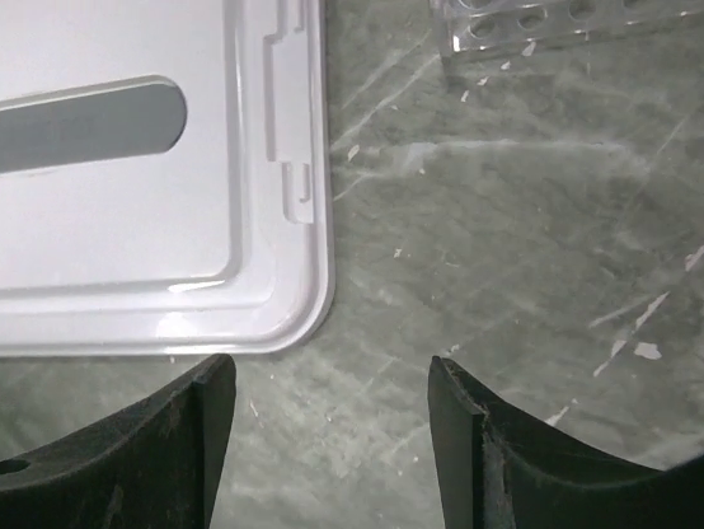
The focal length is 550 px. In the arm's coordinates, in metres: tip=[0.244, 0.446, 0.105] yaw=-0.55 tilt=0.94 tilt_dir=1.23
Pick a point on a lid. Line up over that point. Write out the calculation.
Lid: at (85, 210)
Spot straight below the gripper: (399, 355)
Error right in the picture: about -0.149 m
Error up in the picture: about 0.068 m
Picture right, in the arm's axes = (cos(yaw), sin(yaw)) = (cos(-0.55), sin(-0.55)) = (0.853, -0.523)
Picture up, in the arm's axes = (-sin(yaw), cos(yaw)) = (0.523, 0.853)
Move = error right * picture right + error up * picture up = -0.149 * (0.853, -0.523) + 0.068 * (0.523, 0.853) = (-0.092, 0.136) m
New position = tip + move = (0.244, 0.446) + (-0.092, 0.136) = (0.152, 0.582) m
Length of the move = sqrt((-0.092)^2 + 0.136^2) = 0.164 m
Lined up to begin with (within 0.02 m)? 0.164 >= 0.02, so no
